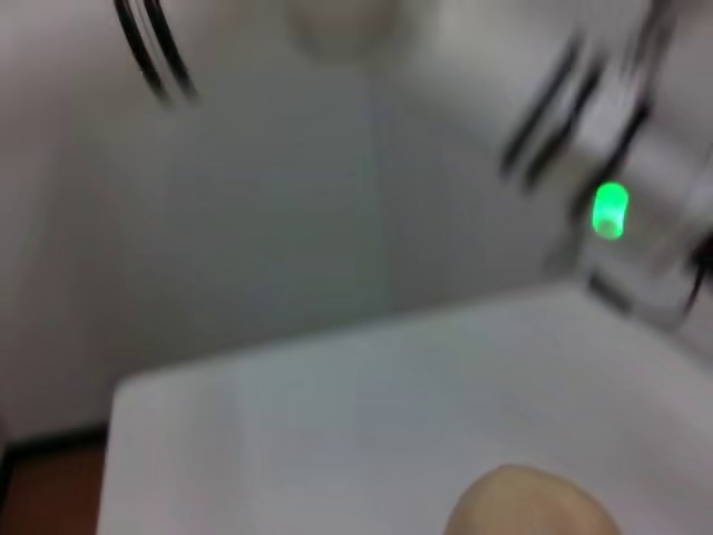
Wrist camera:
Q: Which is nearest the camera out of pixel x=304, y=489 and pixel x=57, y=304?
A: pixel x=304, y=489
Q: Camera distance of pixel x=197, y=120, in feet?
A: 3.7
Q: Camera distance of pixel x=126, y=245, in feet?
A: 4.0
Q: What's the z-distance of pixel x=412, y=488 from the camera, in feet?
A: 1.7
